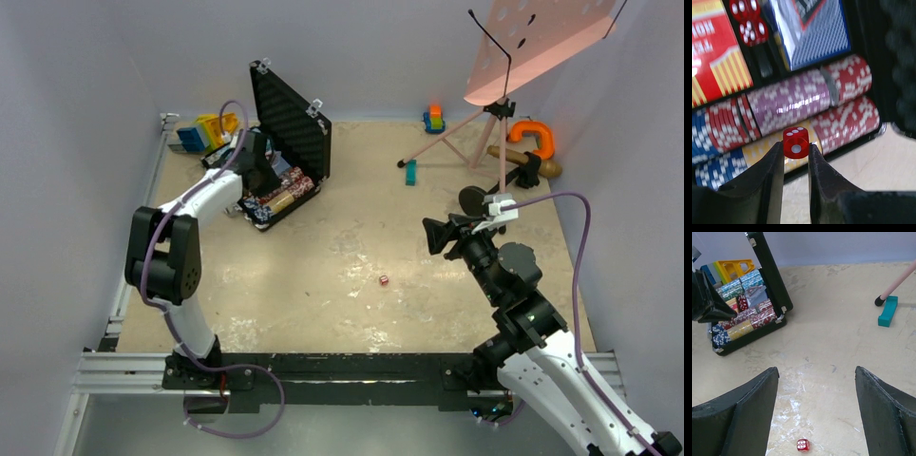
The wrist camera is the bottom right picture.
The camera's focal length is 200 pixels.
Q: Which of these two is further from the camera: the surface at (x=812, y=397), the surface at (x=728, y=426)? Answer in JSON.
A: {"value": "surface at (x=812, y=397)"}
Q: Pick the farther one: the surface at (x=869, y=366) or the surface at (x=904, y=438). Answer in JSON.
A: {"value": "surface at (x=869, y=366)"}
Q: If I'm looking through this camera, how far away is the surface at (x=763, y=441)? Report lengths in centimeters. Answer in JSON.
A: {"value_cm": 10.9}
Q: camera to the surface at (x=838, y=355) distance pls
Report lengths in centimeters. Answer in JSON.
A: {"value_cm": 44.5}
